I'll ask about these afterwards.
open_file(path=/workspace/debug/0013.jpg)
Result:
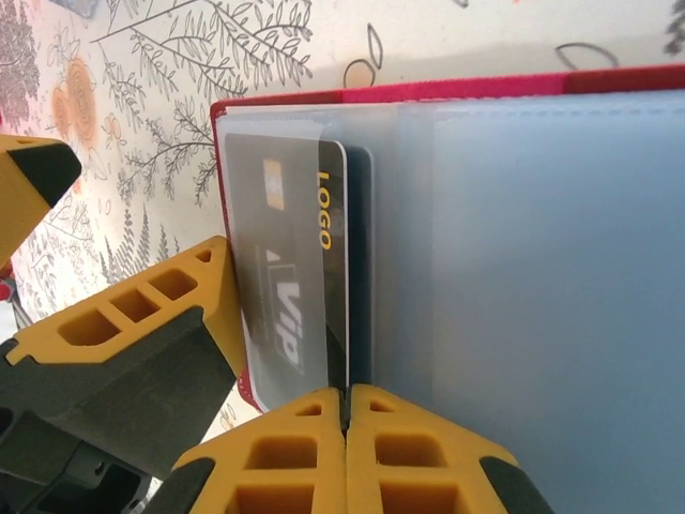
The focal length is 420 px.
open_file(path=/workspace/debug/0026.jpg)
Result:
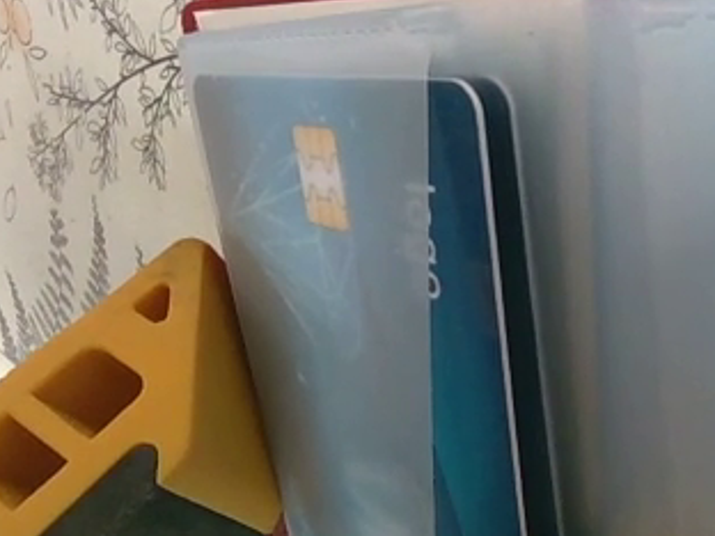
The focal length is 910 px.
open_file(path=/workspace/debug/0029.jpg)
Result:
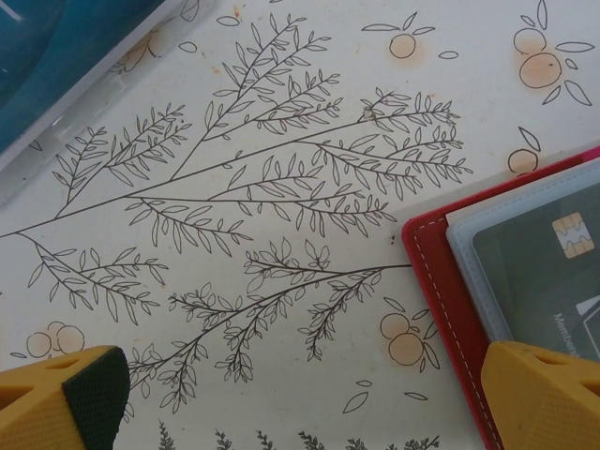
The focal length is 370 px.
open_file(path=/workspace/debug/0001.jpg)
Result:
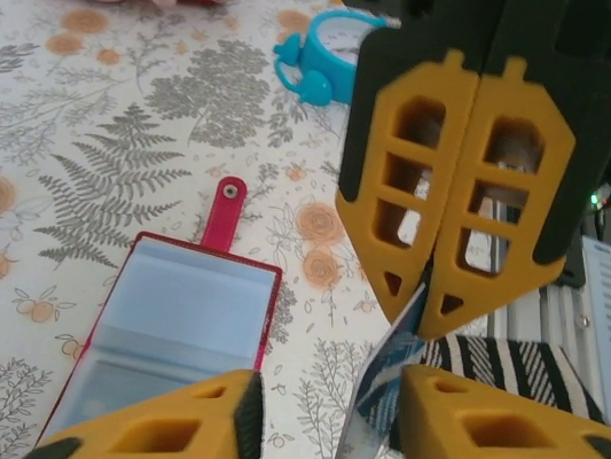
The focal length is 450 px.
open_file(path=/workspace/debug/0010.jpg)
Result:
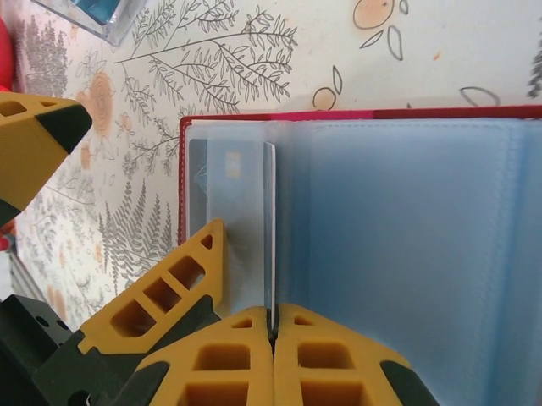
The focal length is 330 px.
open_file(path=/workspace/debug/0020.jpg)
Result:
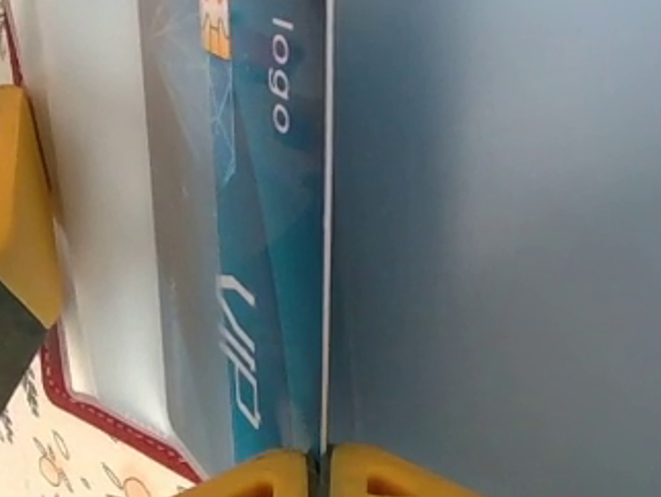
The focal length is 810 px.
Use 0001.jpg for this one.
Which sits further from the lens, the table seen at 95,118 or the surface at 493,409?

The table seen at 95,118

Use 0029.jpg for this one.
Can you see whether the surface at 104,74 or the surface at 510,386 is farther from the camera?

The surface at 104,74

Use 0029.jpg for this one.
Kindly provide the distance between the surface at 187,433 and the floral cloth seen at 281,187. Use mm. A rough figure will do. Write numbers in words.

Eighty-one millimetres

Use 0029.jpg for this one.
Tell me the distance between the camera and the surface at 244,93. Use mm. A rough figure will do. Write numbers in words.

One hundred nineteen millimetres

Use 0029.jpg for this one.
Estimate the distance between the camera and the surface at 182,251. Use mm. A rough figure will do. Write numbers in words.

One hundred seventeen millimetres

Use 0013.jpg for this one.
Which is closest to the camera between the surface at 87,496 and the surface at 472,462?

The surface at 472,462

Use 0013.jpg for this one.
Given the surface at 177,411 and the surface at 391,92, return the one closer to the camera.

The surface at 391,92

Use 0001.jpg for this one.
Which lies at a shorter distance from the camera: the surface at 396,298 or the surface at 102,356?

The surface at 396,298

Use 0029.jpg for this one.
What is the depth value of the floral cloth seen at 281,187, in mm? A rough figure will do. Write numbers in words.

One hundred sixteen millimetres

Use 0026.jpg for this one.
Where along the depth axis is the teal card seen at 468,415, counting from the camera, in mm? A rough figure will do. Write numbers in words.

Ninety-one millimetres

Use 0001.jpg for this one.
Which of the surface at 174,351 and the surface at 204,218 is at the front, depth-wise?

The surface at 174,351

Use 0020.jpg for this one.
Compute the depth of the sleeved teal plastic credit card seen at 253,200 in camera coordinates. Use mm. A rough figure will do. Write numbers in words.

Ninety-six millimetres

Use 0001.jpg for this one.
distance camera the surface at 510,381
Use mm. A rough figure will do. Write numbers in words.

Three hundred eight millimetres

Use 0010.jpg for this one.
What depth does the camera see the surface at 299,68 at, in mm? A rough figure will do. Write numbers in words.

One hundred eighteen millimetres

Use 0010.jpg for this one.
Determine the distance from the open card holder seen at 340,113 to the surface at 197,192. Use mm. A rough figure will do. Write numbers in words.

Seventy-six millimetres

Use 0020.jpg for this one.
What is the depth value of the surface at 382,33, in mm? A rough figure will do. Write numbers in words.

Ninety-five millimetres

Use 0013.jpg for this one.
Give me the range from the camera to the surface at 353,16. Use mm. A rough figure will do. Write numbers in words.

Ninety-one millimetres

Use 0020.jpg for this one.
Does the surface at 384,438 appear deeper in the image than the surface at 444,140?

Yes

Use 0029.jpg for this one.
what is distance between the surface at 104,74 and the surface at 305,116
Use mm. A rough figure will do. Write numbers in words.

Sixty-nine millimetres

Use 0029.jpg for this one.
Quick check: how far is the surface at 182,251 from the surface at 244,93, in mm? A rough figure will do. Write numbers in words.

Fifty-five millimetres

